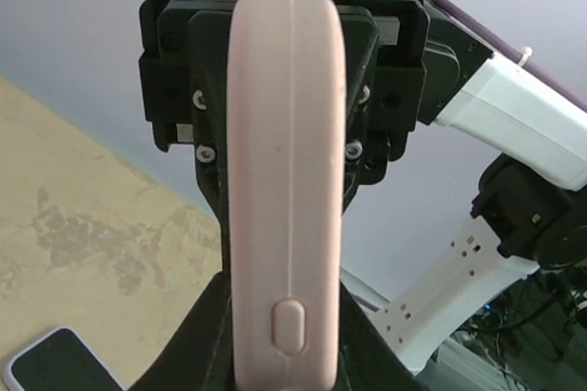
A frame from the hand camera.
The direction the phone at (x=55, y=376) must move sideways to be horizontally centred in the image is right.
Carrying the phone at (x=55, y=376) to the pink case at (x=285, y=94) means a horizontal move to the right in the frame.
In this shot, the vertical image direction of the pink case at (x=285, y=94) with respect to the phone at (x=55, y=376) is up.
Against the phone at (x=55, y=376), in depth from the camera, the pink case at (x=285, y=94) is closer.
